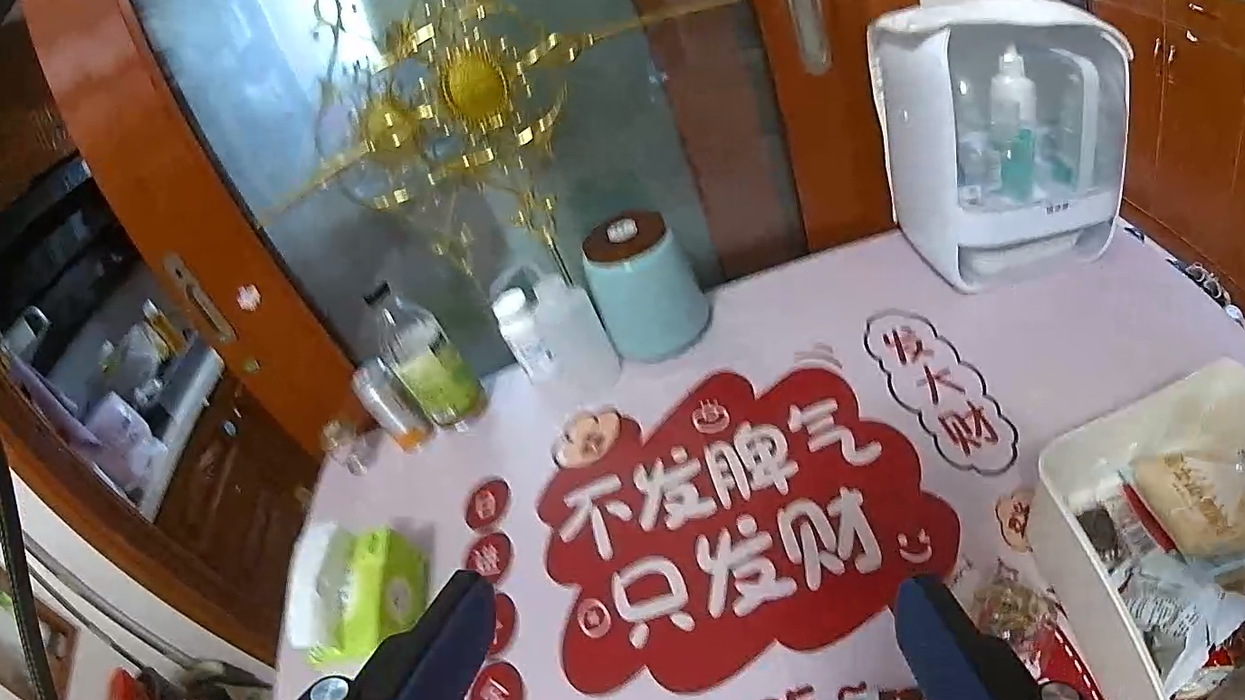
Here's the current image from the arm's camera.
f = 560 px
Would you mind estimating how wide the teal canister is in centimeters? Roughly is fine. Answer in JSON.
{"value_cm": 10}
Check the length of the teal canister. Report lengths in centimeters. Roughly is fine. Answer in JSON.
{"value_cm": 16}
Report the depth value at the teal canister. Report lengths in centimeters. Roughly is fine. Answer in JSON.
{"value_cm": 56}
